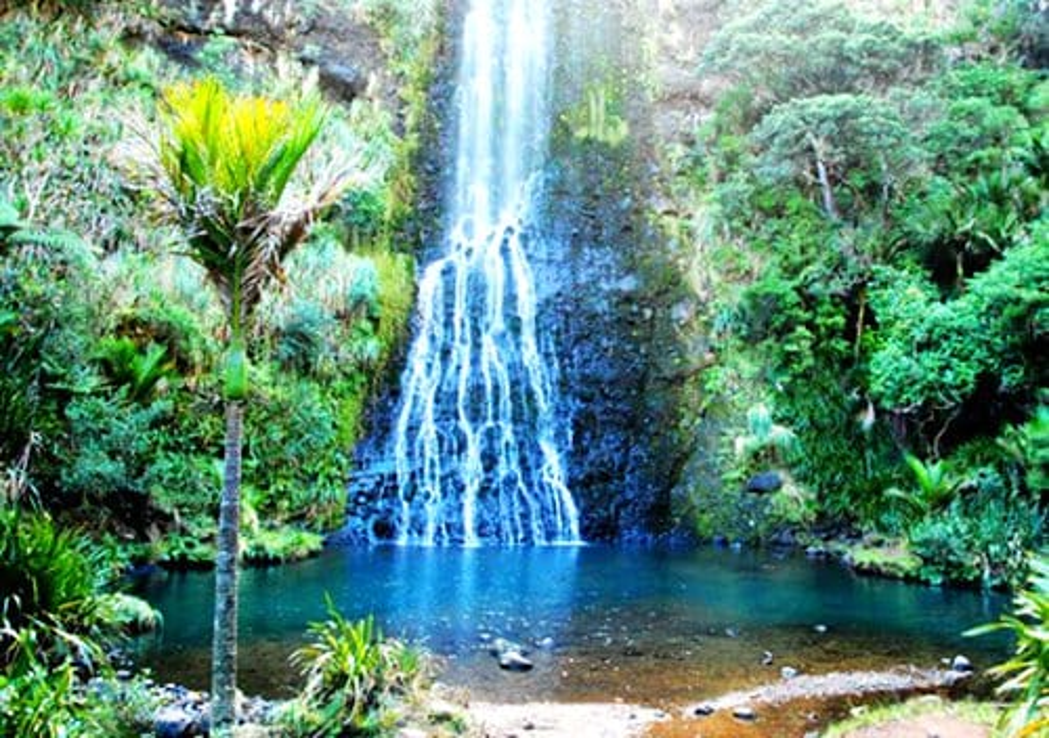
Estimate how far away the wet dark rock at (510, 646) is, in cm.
923.4
